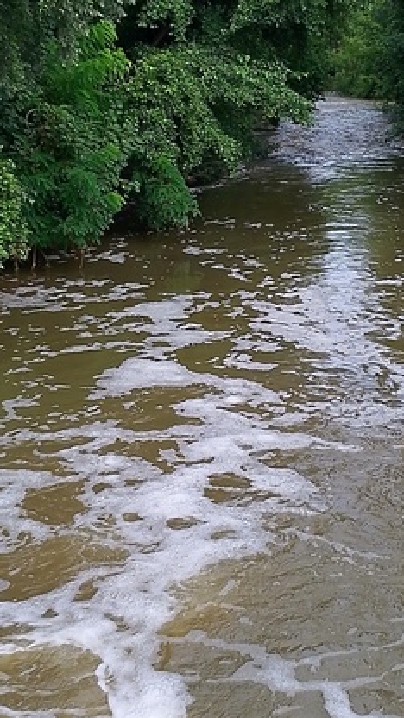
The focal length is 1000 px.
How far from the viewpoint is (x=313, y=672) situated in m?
4.95

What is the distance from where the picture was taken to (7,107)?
42.5ft

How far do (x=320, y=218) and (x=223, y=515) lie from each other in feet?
40.2

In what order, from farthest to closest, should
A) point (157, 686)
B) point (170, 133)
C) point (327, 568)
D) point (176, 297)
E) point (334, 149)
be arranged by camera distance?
point (334, 149)
point (170, 133)
point (176, 297)
point (327, 568)
point (157, 686)

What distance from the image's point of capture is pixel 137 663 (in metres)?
5.10

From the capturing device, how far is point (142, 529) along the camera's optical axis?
21.4 ft

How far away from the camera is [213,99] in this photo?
654 inches

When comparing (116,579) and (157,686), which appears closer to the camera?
(157,686)

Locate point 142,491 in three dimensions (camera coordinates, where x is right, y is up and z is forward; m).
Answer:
(-0.41, -0.93, 7.10)

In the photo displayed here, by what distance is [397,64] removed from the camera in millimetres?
25449

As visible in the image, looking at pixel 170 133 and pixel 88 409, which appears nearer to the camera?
pixel 88 409

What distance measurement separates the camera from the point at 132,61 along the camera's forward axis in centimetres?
1681

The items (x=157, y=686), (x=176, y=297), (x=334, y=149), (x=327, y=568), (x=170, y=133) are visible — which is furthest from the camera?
(x=334, y=149)

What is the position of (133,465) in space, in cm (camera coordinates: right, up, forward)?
(-51, -80, 758)

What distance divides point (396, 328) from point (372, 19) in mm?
18964

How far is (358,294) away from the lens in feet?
41.2

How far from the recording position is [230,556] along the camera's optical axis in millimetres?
6095

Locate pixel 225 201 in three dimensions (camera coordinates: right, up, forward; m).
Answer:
(0.48, 3.20, 20.10)

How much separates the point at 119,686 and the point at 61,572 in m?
1.22

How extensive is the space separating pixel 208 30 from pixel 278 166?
8513mm

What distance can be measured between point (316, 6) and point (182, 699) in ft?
48.7

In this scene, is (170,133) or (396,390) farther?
(170,133)

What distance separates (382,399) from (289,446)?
132 cm
